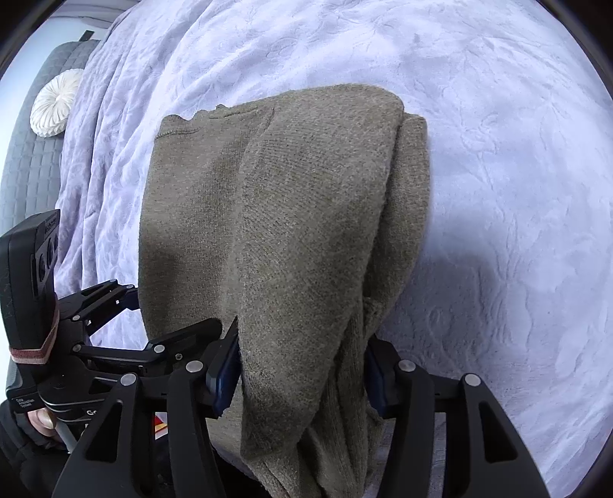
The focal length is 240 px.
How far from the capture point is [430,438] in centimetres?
4.1

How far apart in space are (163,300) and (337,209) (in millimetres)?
155

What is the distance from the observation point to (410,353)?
109 mm

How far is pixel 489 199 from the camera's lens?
87mm

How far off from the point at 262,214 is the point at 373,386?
0.078 m

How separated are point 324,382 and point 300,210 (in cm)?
6.4

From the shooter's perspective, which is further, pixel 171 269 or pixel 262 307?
pixel 171 269

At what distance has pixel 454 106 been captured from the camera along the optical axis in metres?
0.089

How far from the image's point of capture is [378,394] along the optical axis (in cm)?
6.9

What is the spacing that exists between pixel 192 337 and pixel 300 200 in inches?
4.41

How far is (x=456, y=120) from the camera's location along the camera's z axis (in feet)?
0.295

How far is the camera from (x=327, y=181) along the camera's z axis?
0.260ft

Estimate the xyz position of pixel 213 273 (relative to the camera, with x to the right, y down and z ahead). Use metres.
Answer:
(-0.060, 0.009, 0.151)

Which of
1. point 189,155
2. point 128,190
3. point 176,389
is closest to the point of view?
point 176,389

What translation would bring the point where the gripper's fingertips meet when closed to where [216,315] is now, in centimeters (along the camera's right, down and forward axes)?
(-6.2, 0.2, 2.4)

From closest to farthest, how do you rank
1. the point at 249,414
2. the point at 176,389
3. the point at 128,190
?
1. the point at 176,389
2. the point at 249,414
3. the point at 128,190

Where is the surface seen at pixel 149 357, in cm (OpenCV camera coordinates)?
(-8.8, 5.5, 10.5)

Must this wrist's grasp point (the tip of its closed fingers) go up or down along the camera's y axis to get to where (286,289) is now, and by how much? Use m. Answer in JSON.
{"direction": "up", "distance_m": 0.026}

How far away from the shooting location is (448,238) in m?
0.099

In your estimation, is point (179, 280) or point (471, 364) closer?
point (471, 364)

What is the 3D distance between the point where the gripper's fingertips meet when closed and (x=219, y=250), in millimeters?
73

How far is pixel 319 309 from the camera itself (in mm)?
78

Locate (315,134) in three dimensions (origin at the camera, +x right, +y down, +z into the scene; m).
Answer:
(0.005, -0.050, 0.084)

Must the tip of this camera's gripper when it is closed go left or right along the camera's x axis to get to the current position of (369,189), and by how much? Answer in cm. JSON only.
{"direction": "right", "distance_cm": 2.2}

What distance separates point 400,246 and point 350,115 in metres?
0.060

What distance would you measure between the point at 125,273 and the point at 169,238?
24.5cm

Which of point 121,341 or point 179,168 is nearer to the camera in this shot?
point 179,168
